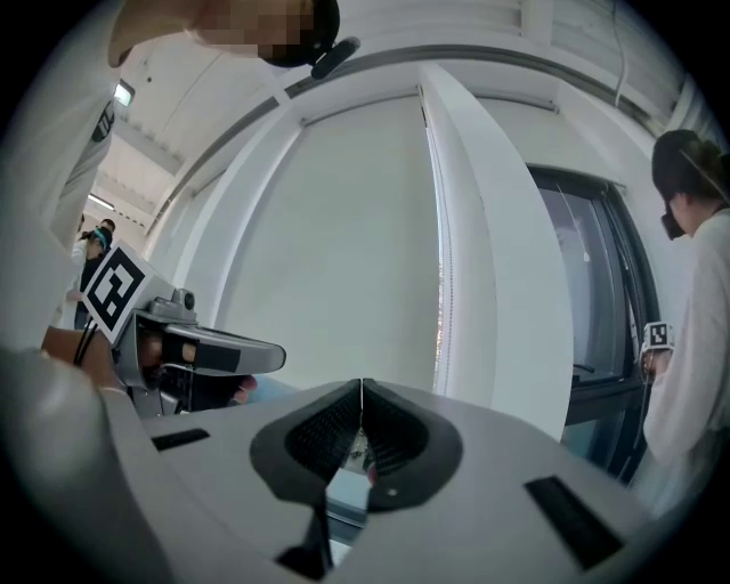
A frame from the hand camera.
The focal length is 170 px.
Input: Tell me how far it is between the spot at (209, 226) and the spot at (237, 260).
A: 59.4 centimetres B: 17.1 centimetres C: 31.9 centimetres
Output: B
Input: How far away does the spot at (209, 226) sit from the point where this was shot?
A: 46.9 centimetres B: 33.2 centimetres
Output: A
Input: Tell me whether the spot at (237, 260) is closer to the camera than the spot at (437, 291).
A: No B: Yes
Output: A
